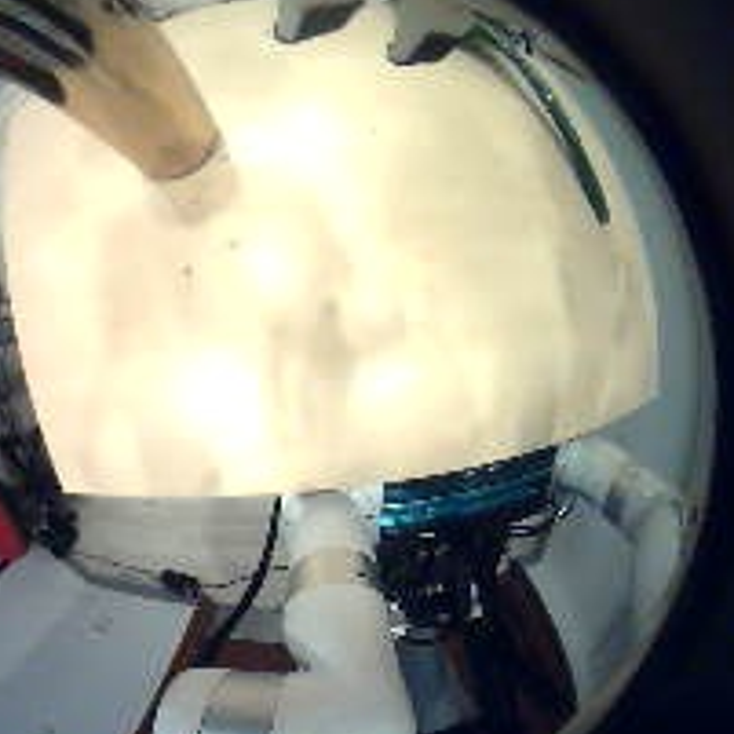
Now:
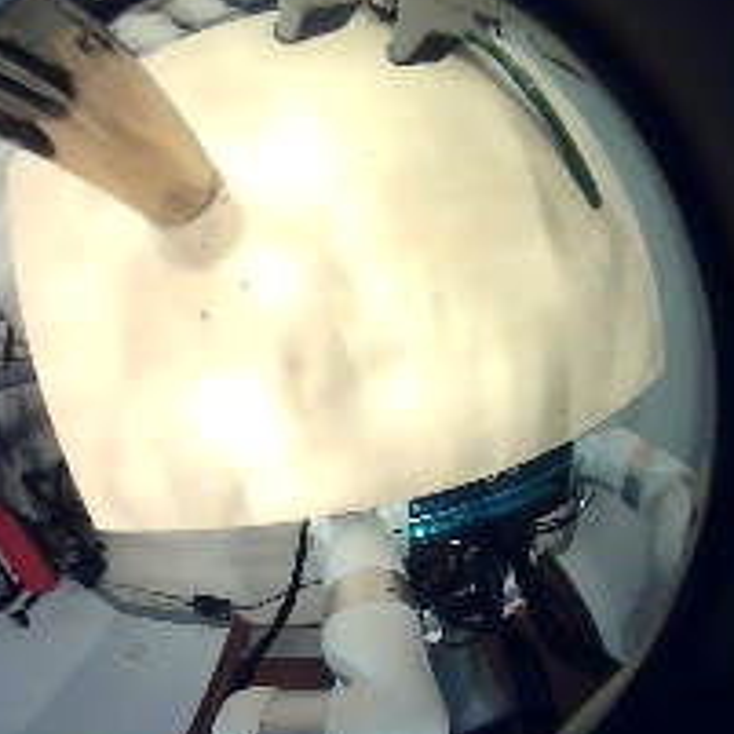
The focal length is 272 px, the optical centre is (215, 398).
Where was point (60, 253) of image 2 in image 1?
[52, 205]
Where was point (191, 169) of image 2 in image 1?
[192, 127]
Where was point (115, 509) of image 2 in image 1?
[83, 471]
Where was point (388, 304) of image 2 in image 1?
[380, 280]
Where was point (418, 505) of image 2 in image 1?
[392, 492]
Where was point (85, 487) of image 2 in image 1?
[55, 446]
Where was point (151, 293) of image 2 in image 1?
[139, 248]
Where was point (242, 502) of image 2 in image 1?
[215, 471]
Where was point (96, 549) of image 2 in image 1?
[68, 520]
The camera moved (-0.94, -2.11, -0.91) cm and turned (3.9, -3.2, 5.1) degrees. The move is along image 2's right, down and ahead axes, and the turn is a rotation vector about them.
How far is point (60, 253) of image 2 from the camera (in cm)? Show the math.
Same point in image 1: (52, 205)
Lens distortion: too large to triangulate
Depth by eye ~ 35.1 cm
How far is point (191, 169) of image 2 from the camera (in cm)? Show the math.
Same point in image 1: (192, 127)
Lens distortion: too large to triangulate
Depth by eye ~ 21.1 cm
